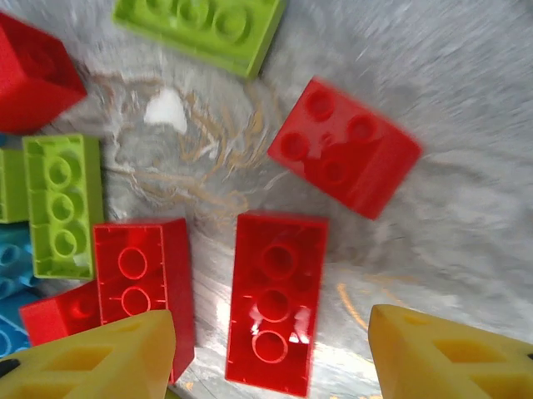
Question: If the camera image were accidentally flipped horizontally once, which side of the gripper would the lime green brick at pixel column 13, row 195 be on, left or right?
Answer: right

Question: Measured horizontally, which side edge of the photo is a longer distance from the lime green brick at pixel column 13, row 195: left or right?
Answer: right

